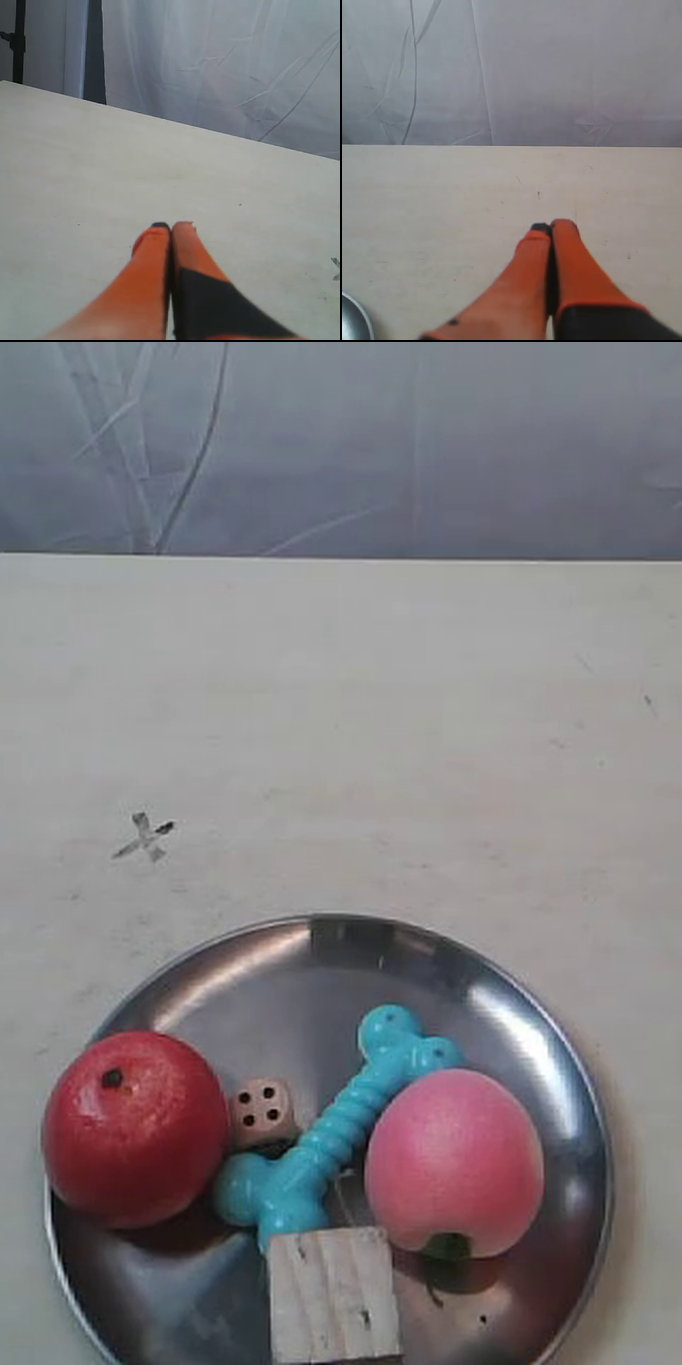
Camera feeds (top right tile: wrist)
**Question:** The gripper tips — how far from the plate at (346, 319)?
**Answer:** about 328 millimetres

